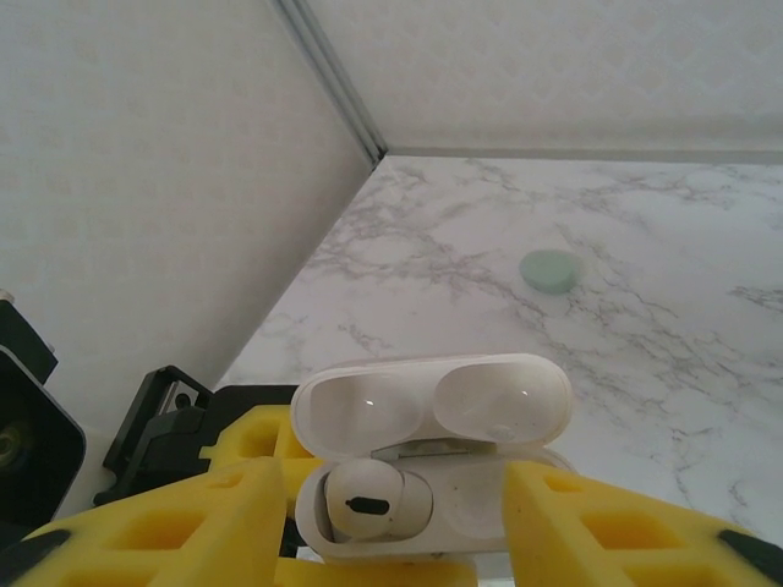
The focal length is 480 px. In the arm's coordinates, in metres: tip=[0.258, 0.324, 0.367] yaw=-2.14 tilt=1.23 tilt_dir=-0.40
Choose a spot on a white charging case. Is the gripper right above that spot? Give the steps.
White charging case: at (489, 520)
Going straight down, the gripper lands at: (411, 494)
Gap right in the image ≈ 0.013 m
Gap up in the image ≈ -0.004 m
Image right, in the arm's axes = (cos(yaw), sin(yaw)) = (cos(-2.14), sin(-2.14)) = (-0.539, -0.842)
Image up, in the arm's axes = (-sin(yaw), cos(yaw)) = (0.842, -0.539)
Move = gap right · image right + gap up · image up = 0.013 · (-0.539, -0.842) + (-0.004) · (0.842, -0.539) = (-0.010, -0.009) m
Target = tip + move = (0.258, 0.324) + (-0.010, -0.009) = (0.248, 0.315) m
Distance to move = √((-0.010)² + (-0.009)²) = 0.013 m
Lined up (within 0.02 m)? 0.013 < 0.02, so yes
